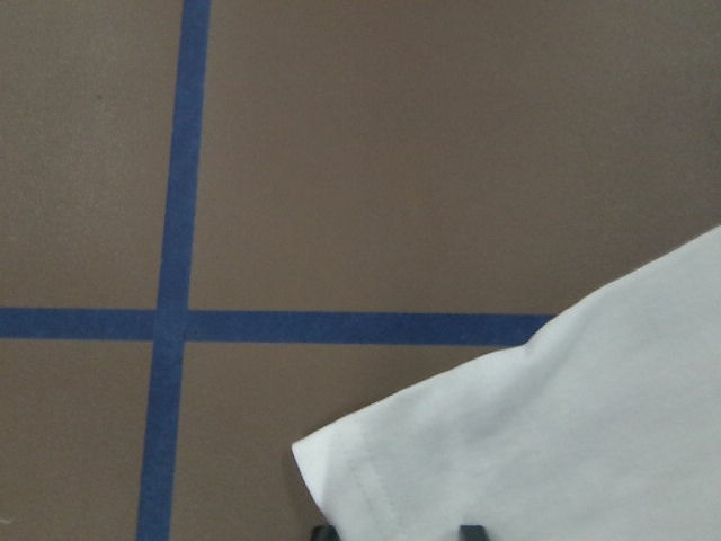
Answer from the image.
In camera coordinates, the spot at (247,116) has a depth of 7 inches.
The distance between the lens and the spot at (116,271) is 7 inches.
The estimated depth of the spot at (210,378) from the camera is 6 inches.
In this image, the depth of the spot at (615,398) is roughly 6 inches.
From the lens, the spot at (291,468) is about 6 inches away.
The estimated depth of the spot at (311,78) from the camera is 7 inches.
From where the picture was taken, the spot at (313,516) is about 6 inches away.
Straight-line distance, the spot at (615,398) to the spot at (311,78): 5 inches.
